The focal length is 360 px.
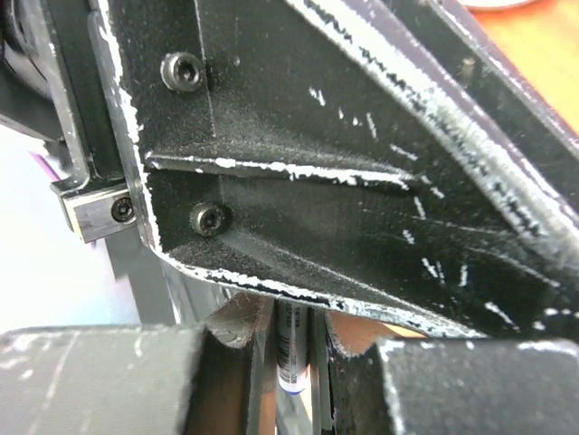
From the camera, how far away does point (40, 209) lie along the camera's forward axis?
0.523 metres

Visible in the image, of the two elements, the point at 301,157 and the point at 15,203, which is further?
the point at 15,203

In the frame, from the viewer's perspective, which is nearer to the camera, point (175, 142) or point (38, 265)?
point (175, 142)

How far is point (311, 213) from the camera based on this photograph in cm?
6.2

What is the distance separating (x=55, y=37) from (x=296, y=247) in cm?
6.0

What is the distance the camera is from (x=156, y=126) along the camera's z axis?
66 millimetres

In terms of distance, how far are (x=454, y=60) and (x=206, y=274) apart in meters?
0.058

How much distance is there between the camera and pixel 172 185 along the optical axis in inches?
2.83

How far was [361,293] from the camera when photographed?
60 mm

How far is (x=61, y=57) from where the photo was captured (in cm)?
6.7

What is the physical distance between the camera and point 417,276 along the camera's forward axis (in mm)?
53

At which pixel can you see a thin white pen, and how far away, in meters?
(290, 349), 0.121 meters

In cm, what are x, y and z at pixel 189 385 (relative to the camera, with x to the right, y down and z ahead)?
(-1.1, 1.6, 3.6)

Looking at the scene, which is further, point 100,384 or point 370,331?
point 370,331

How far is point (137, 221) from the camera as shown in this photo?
0.254 ft

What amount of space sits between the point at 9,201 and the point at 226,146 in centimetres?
63.9

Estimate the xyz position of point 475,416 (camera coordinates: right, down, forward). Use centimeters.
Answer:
(1.5, 1.6, 2.9)
